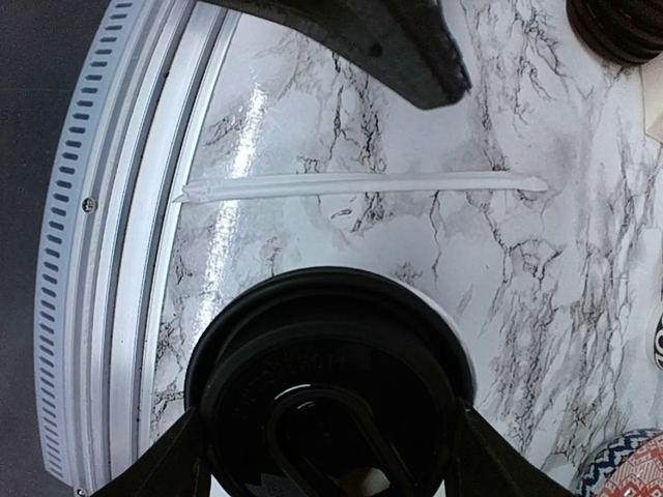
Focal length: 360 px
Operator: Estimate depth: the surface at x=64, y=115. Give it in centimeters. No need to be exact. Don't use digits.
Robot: twenty-two centimetres
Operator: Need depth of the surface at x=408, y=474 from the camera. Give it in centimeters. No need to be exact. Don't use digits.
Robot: eight centimetres
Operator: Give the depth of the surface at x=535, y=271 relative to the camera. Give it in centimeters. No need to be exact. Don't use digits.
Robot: twenty-one centimetres
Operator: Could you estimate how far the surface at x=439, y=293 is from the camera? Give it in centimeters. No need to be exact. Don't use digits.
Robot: twenty-one centimetres
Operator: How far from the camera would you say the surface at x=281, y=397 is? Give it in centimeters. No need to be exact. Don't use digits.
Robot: eight centimetres
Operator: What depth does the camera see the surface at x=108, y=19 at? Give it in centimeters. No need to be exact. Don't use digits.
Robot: twenty-one centimetres
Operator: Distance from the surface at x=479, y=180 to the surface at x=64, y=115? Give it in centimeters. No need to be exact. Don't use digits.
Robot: thirty-one centimetres
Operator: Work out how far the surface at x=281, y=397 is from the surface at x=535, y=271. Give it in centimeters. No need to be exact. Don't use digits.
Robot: twenty centimetres
